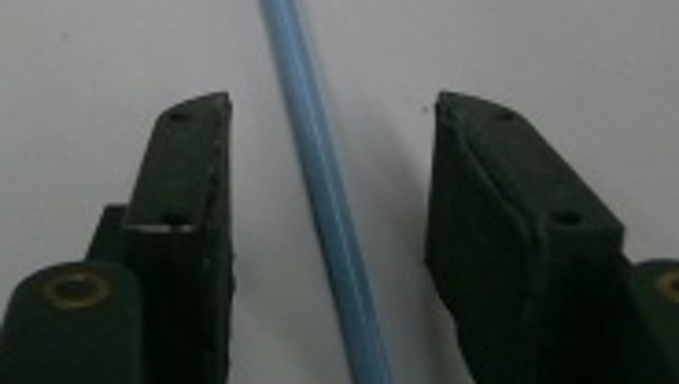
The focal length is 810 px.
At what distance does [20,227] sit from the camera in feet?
0.362

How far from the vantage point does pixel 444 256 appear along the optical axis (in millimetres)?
91

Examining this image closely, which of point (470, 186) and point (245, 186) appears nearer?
point (470, 186)

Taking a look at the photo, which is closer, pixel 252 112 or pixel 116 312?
pixel 116 312

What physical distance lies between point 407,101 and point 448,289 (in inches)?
1.49

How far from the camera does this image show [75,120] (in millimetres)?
115

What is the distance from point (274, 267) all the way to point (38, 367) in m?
0.057

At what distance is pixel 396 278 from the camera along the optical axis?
113 mm

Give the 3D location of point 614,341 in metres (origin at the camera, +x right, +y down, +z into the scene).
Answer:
(0.023, 0.012, 0.070)

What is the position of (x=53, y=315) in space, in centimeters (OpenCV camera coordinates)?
(-2.2, 1.0, 6.2)

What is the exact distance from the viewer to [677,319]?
0.066 meters

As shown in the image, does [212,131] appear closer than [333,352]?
Yes

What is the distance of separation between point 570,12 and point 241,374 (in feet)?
0.239

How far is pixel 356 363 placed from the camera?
0.110 metres

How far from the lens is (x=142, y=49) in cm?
11.8

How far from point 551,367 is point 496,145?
0.071 ft

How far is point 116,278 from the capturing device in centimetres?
6.6

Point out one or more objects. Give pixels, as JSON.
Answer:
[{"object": "hanger", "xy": [322, 149]}]
